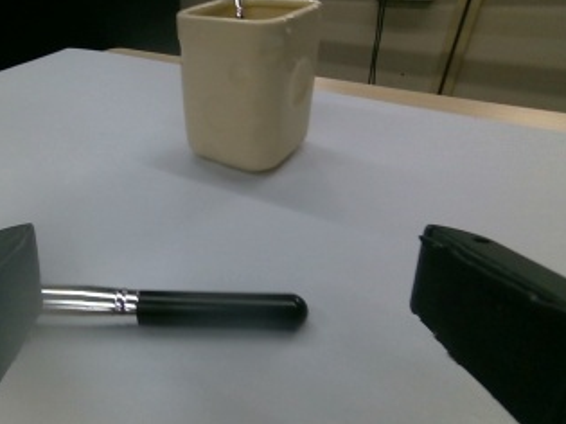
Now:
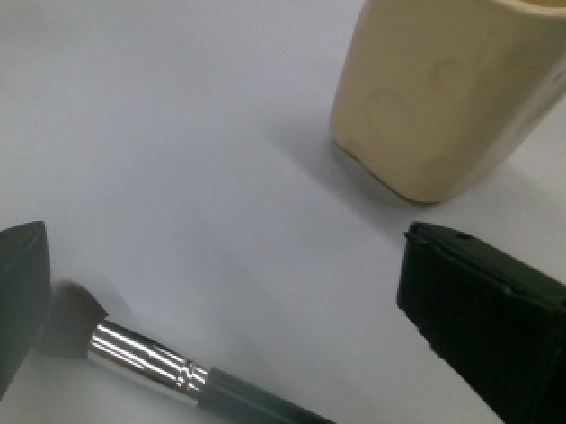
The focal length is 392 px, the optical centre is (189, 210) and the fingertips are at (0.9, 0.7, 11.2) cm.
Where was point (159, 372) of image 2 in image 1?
[100, 307]
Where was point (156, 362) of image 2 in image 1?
[95, 298]
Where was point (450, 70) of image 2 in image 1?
[238, 68]
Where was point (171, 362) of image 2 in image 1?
[106, 294]
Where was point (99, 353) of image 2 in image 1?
[50, 312]
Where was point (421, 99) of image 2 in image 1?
[231, 93]
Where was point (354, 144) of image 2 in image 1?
[208, 146]
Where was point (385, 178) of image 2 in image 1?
[235, 163]
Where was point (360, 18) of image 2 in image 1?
[180, 59]
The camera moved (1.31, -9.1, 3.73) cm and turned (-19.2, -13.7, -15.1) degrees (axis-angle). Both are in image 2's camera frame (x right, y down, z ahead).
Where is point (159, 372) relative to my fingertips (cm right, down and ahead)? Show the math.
Same point in image 1: (100, 307)
Lens distortion: small
Without the rotation = (100, 307) rotated by (19.2, 13.7, 15.1) degrees = (192, 161)
Parallax in y = 161 - 372 = -211 px
Pixels from centre = 161 - 210 = -49 px
Depth = (focal length * move down - pixels from centre * move ahead) / parallax = (392 * (-9.1) - (-49) * 3.73) / (-211) = (-3567.2 - (-182.77)) / (-211) = -3384.43 / (-211) = 16.0 cm
Right of the camera = (x - centre x) * depth / focal length = (159 - 189) * 16.0 / 392 = -1.2 cm
Down from the camera = (y - centre y) * depth / focal length = (372 - 210) * 16.0 / 392 = 6.6 cm
From the fingertips = (right, down, depth) - fingertips = (-1.2, 6.6, 16.0) - (0.9, 0.7, 11.2) = (-2.1, 5.9, 4.8) cm
Would the fingertips close on that exact spot? no
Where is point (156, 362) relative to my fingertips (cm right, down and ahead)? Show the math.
Same point in image 1: (95, 298)
Lens distortion: small
Without the rotation = (95, 298) rotated by (19.2, 13.7, 15.1) degrees = (189, 151)
Parallax in y = 151 - 362 = -211 px
Pixels from centre = 151 - 210 = -59 px
Depth = (focal length * move down - pixels from centre * move ahead) / parallax = (392 * (-9.1) - (-59) * 3.73) / (-211) = (-3567.2 - (-220.07)) / (-211) = -3347.13 / (-211) = 15.9 cm
Right of the camera = (x - centre x) * depth / focal length = (156 - 189) * 15.9 / 392 = -1.3 cm
Down from the camera = (y - centre y) * depth / focal length = (362 - 210) * 15.9 / 392 = 6.2 cm
From the fingertips = (right, down, depth) - fingertips = (-1.3, 6.2, 15.9) - (0.9, 0.7, 11.2) = (-2.2, 5.5, 4.7) cm
Would the fingertips close on that exact spot? no
